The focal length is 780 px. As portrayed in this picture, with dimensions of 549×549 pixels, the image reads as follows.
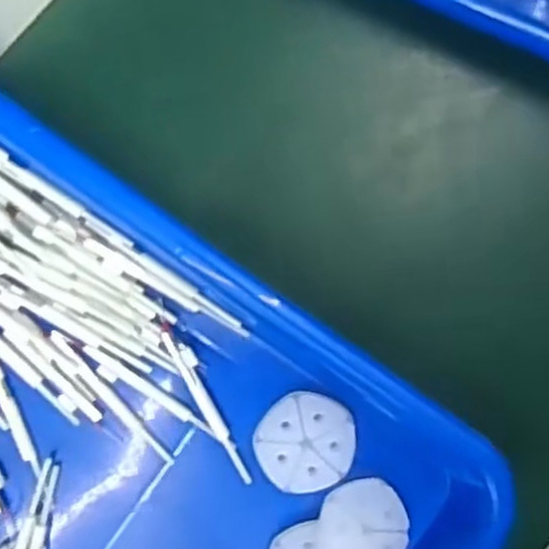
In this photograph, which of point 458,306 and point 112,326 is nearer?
point 112,326

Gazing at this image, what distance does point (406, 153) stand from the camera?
0.329 meters

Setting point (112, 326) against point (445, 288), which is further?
point (445, 288)

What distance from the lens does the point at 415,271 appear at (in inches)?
13.22

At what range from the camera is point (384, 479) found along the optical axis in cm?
30.8

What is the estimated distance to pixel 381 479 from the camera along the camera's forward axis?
307mm

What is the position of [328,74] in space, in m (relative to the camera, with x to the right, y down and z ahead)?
(0.023, -0.082, 0.321)

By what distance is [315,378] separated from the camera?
0.307 metres

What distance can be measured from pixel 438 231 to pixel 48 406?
172 millimetres

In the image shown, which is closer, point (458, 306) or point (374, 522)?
point (374, 522)

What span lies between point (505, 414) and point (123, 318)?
6.47 inches

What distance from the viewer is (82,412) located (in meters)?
0.305

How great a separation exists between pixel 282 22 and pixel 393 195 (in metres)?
0.084

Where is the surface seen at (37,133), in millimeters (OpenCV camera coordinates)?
(-80, -48, 279)

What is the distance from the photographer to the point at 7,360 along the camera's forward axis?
300 mm

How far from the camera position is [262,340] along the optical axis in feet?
0.996

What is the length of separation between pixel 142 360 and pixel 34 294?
0.150ft

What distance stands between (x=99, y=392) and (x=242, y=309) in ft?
0.203

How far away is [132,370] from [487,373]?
5.85 inches

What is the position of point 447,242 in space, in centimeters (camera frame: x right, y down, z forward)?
(7.5, -1.4, 33.3)

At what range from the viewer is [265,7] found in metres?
0.310
